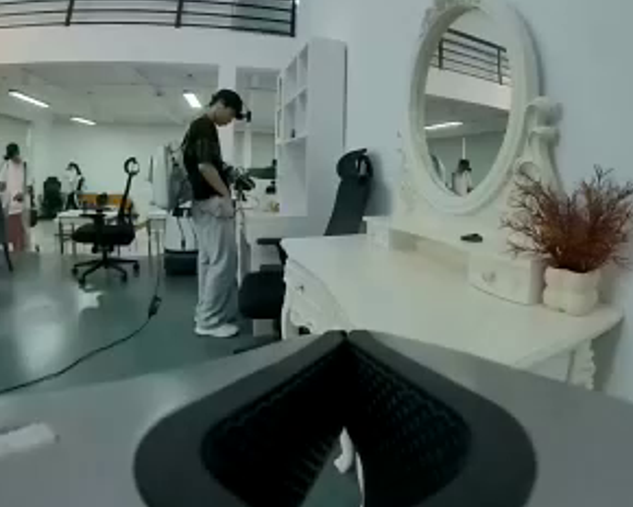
For pixel x=103, y=342 and the table at pixel x=413, y=291, whose distance to the camera is larger? That's pixel x=103, y=342.
What distance is pixel x=605, y=381 from the camera at? Report lengths in m. Estimated at 0.505 metres.
Compared with pixel x=330, y=215, is pixel x=472, y=27 closer to the camera? Answer yes or no. Yes
i need the depth for pixel x=219, y=160
Report lengths in m. Roughly 1.936 metres.
Find the real distance, not the image one, between the table at pixel x=413, y=291 and pixel x=524, y=77. Report lengths in m. Around 0.548 metres.
I'm wondering how far pixel x=103, y=342 is from pixel x=426, y=169. Report lengths in m. approx 2.017 metres
Report the depth value at pixel x=426, y=169. Report lengths in m. Looks like 1.009 metres.
Pixel x=524, y=77 — depth? Report lengths in m. About 0.576 metres from the camera.
